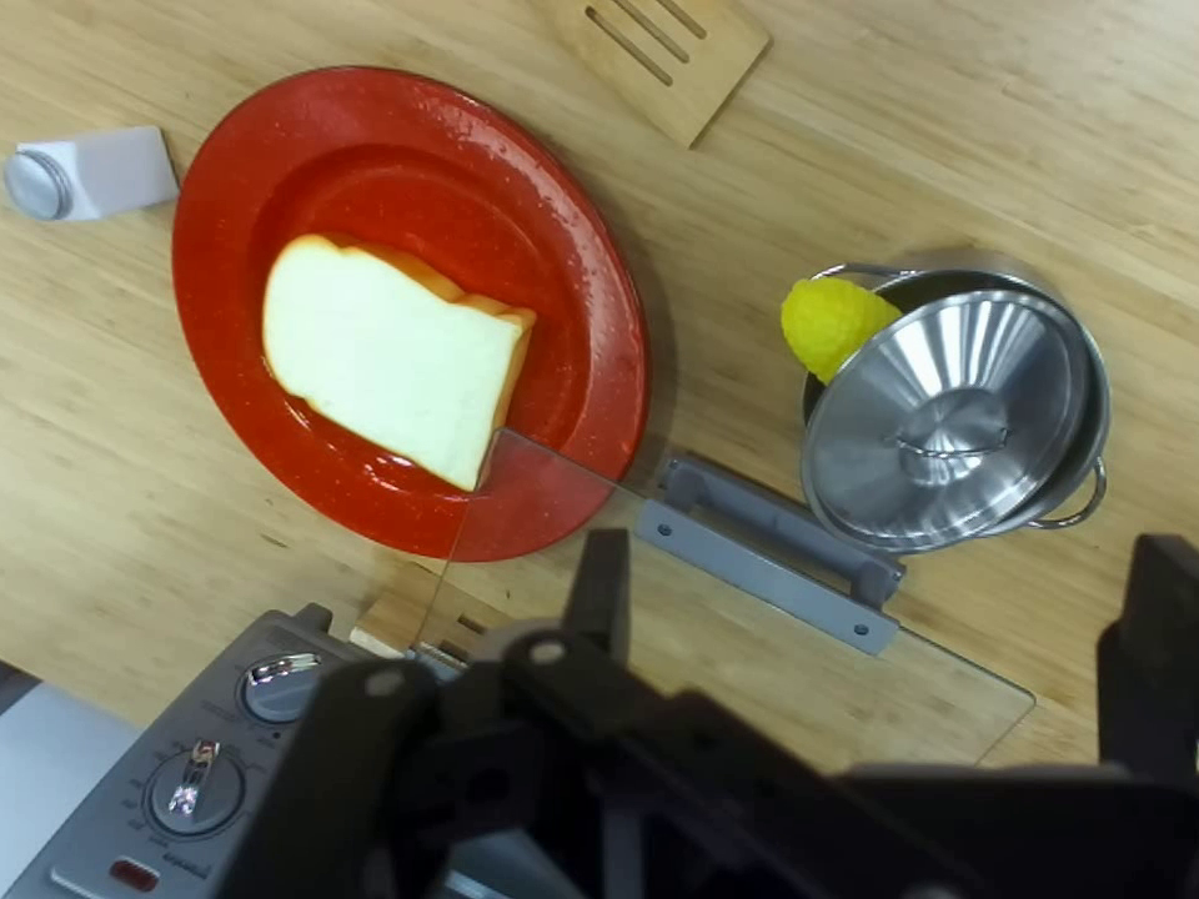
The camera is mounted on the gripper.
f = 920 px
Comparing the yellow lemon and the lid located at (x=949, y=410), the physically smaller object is the yellow lemon.
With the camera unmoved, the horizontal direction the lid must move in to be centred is left.
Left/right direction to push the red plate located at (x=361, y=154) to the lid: right.
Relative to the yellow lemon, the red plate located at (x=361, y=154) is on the left in the image.
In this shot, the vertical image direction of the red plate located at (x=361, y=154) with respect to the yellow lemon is up.
